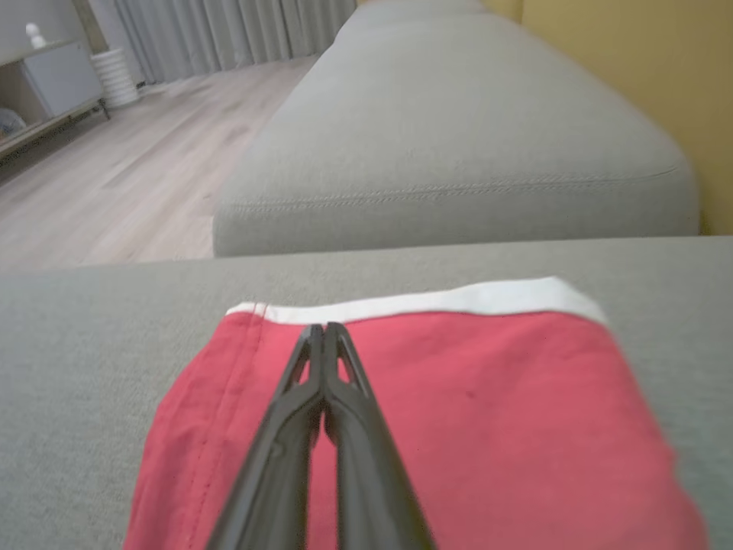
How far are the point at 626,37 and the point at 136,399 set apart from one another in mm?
795

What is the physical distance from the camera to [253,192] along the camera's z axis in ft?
1.480

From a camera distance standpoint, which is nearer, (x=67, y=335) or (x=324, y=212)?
(x=67, y=335)

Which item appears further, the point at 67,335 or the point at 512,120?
the point at 512,120

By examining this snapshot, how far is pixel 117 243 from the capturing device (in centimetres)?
108.7

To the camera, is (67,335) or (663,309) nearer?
(663,309)

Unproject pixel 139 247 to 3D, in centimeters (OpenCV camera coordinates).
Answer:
(-67.1, -8.3, 104.8)

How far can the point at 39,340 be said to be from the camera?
219mm

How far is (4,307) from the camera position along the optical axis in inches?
10.32

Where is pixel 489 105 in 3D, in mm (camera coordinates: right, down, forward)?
(150, -208, 502)

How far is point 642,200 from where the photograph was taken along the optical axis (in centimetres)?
40.1

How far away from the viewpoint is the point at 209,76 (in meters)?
3.094

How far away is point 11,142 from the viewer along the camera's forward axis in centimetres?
174.2

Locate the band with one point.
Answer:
[360, 308]

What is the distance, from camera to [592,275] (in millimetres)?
226

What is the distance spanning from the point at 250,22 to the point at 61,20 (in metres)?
1.319

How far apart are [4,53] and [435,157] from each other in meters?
2.957

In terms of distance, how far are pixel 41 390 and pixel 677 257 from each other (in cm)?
36.9
